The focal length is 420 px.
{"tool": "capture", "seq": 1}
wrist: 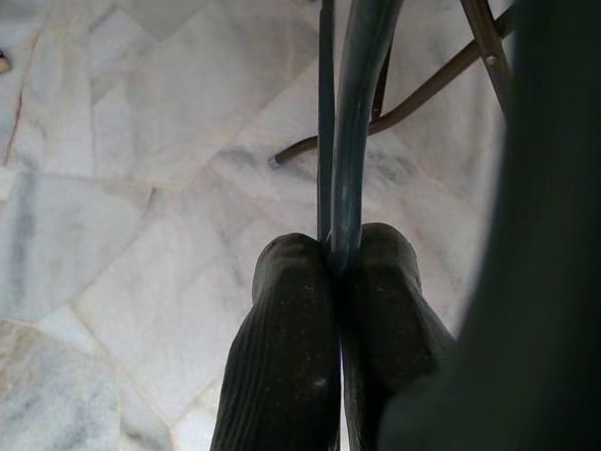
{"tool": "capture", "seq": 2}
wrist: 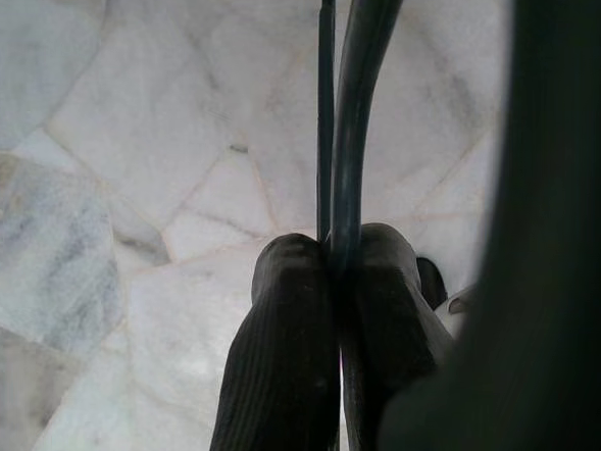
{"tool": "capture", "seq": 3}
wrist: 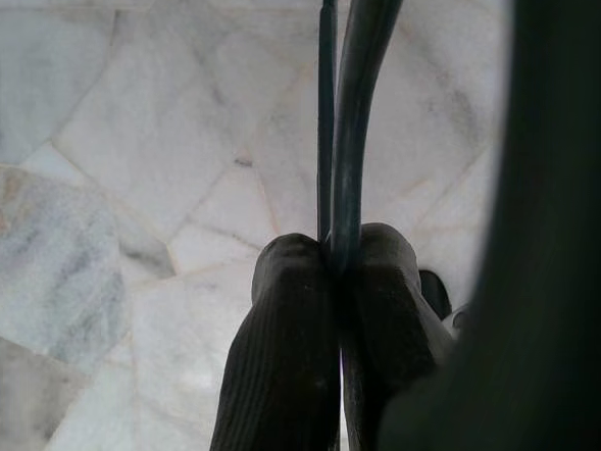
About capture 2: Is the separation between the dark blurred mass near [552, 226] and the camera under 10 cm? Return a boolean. True
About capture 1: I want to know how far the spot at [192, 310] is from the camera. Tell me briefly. The depth is 76.0 cm.
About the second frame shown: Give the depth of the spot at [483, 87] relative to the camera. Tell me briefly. The spot at [483, 87] sits about 63.5 cm away.
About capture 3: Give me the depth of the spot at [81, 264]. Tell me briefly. Around 76.5 cm.
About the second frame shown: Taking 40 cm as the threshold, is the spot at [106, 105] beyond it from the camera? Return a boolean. True
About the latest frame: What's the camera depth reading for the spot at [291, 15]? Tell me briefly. 70.6 cm from the camera.
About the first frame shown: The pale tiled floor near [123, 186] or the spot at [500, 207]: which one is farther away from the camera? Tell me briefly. The pale tiled floor near [123, 186] is the farther one.
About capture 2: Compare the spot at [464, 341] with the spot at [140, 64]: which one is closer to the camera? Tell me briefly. Going with the spot at [464, 341].
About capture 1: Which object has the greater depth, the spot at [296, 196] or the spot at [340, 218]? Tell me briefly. The spot at [296, 196], by depth.
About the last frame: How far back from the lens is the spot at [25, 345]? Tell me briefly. About 78.3 cm.
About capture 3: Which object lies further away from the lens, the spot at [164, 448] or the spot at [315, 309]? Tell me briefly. The spot at [164, 448] is the farther one.
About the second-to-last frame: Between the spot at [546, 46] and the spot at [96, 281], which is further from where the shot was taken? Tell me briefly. Probably the spot at [96, 281].
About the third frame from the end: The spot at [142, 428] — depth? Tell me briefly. Roughly 71.4 cm from the viewpoint.
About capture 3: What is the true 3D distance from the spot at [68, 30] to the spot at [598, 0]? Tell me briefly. Straight line: 94.7 cm.
